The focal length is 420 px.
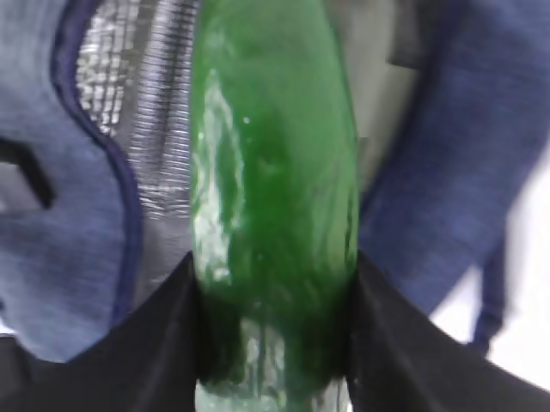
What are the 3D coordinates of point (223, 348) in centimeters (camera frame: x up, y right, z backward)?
(-3.5, -1.2, -9.4)

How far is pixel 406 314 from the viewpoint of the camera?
3.36 inches

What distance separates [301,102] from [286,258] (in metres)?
0.032

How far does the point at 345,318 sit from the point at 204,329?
35 millimetres

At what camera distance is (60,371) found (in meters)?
0.067

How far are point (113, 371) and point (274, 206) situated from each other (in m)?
0.040

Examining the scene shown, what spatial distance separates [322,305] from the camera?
0.092m

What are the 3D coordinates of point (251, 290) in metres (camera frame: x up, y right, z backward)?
(-0.021, -0.005, -0.088)

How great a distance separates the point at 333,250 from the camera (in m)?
0.092

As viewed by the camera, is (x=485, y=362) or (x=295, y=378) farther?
(x=295, y=378)

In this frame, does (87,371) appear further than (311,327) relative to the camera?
No

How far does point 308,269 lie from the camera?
0.291 ft

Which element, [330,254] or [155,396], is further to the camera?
[330,254]

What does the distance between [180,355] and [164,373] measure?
0.037 ft

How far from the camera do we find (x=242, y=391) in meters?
0.096

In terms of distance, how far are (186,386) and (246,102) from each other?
0.059 meters

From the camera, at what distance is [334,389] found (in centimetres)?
10.3

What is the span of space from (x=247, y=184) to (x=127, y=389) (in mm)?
41

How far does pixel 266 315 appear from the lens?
0.295 feet

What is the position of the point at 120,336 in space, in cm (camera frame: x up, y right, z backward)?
(-2.7, -2.9, -7.8)

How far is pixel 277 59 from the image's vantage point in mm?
82
